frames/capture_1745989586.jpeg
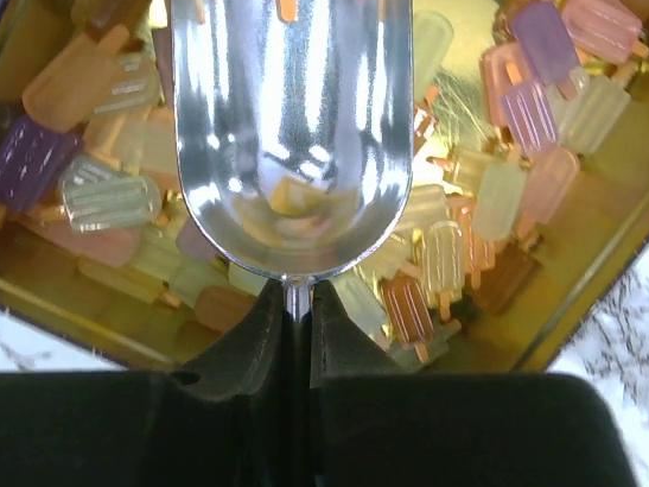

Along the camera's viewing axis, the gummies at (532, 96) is 6.3 inches out.
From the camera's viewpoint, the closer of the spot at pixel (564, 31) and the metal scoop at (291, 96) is the metal scoop at (291, 96).
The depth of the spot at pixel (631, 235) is 5.4 inches.
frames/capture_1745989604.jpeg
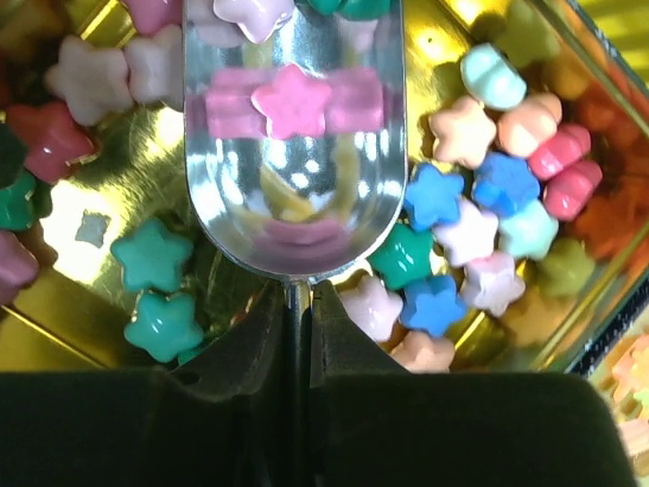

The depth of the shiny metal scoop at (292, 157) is 5.0 inches.
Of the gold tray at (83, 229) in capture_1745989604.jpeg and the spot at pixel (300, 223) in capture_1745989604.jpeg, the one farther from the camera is the gold tray at (83, 229) in capture_1745989604.jpeg.
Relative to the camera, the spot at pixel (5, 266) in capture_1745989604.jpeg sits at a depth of 5.2 inches.
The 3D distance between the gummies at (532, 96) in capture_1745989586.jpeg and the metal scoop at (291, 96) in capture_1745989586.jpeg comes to 3.7 inches.
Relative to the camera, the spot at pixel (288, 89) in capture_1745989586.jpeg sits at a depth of 4.3 inches.
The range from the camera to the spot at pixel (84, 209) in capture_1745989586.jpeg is 5.7 inches.
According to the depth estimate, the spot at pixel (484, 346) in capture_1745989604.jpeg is 7.0 inches from the camera.
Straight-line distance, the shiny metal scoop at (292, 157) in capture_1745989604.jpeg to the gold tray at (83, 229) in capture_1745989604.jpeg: 2.9 inches.
